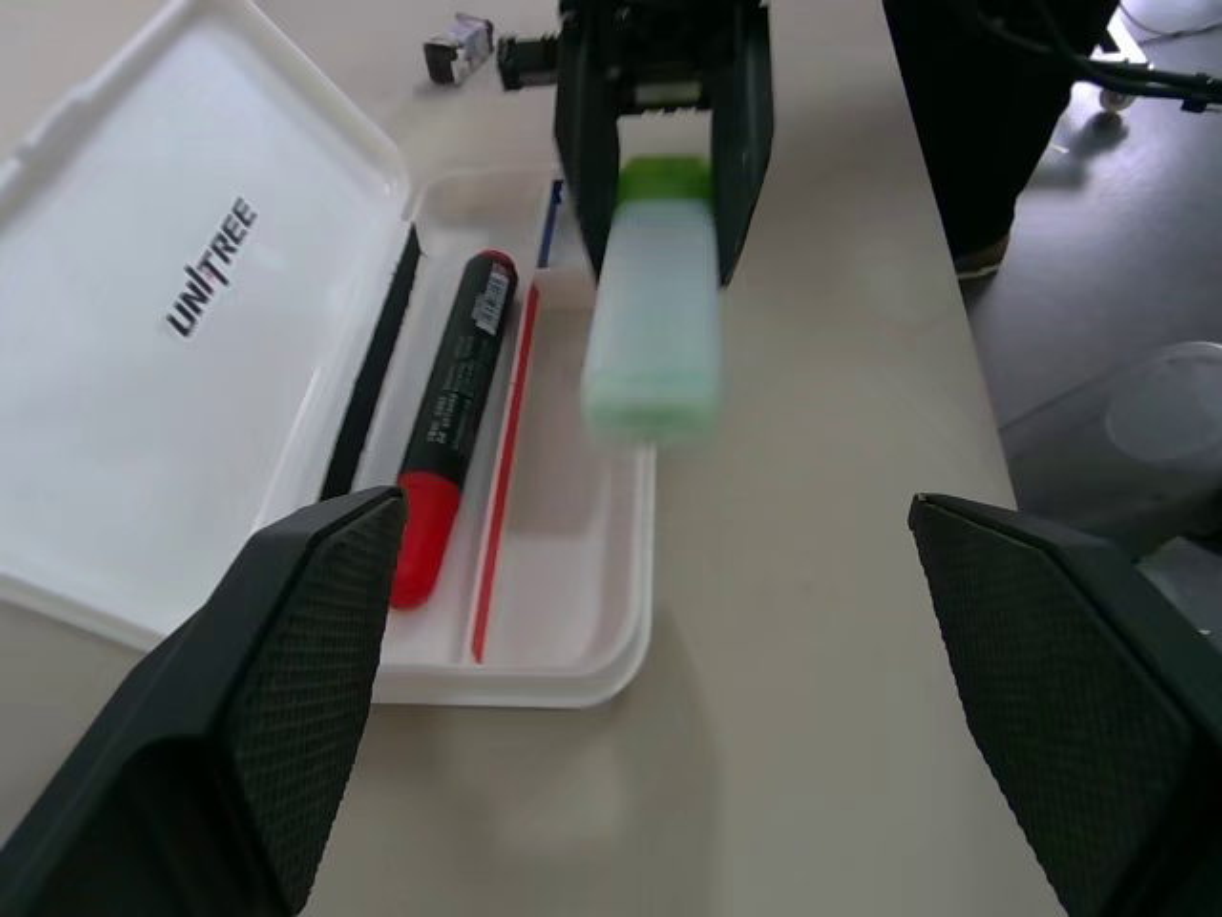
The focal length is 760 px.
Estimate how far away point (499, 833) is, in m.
0.154
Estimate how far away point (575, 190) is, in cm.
17.8
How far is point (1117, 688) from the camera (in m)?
0.063
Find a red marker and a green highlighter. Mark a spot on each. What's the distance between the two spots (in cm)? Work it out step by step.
Red marker: at (442, 423), depth ≈ 20.1 cm
Green highlighter: at (653, 316), depth ≈ 15.6 cm
Gap in the image plane ≈ 5.7 cm
Depth gap = 20.1 - 15.6 = 4.5 cm
Total distance = √(gap in the image plane² + depth gap²) = √(5.7² + 4.5²) = 7.3 cm
